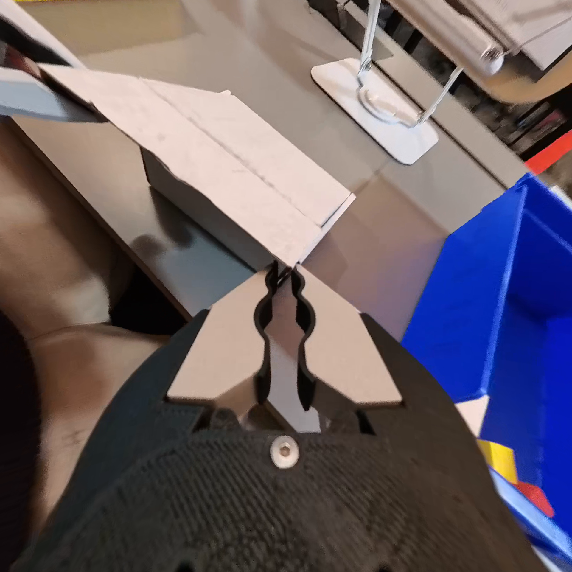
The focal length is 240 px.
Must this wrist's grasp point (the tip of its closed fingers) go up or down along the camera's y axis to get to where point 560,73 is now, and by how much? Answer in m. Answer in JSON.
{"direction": "up", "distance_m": 0.199}

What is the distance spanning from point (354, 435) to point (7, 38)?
0.228m

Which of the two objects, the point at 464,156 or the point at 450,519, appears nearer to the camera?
the point at 450,519

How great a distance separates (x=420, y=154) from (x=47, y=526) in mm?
518

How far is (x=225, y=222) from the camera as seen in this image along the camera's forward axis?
0.640 ft

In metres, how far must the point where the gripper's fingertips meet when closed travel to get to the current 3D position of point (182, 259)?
0.104

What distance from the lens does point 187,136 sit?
0.450 ft

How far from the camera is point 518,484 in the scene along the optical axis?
8.37 inches

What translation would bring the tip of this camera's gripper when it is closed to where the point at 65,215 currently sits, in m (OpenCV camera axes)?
(-0.237, -0.061, 0.105)

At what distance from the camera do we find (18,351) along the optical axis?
0.182 meters

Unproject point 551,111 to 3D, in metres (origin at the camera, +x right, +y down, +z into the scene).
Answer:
(2.756, -1.810, 2.490)

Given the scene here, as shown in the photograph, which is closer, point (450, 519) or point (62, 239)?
point (450, 519)

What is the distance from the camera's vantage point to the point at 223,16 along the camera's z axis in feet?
1.205

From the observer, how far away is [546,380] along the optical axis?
29.1 centimetres

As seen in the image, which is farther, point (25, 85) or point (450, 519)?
point (25, 85)

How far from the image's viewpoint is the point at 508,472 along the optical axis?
0.646 ft

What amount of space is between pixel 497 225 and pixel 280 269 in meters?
0.222

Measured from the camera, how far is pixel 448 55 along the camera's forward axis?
0.274m

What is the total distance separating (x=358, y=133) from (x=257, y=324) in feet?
1.298

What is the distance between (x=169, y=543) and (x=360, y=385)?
0.166 feet

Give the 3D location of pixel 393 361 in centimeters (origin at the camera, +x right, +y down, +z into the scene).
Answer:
(3.3, 2.3, 7.4)

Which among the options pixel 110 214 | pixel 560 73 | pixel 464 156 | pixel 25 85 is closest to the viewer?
pixel 25 85

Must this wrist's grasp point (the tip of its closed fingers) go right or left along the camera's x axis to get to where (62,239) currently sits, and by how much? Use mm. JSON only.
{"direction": "left", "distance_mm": 233}

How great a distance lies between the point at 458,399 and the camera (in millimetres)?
134

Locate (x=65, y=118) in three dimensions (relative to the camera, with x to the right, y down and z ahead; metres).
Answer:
(-0.119, -0.091, 0.130)

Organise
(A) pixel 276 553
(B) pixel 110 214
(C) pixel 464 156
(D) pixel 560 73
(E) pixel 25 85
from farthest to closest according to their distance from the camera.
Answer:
(C) pixel 464 156 → (D) pixel 560 73 → (B) pixel 110 214 → (E) pixel 25 85 → (A) pixel 276 553

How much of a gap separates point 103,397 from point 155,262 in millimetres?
126
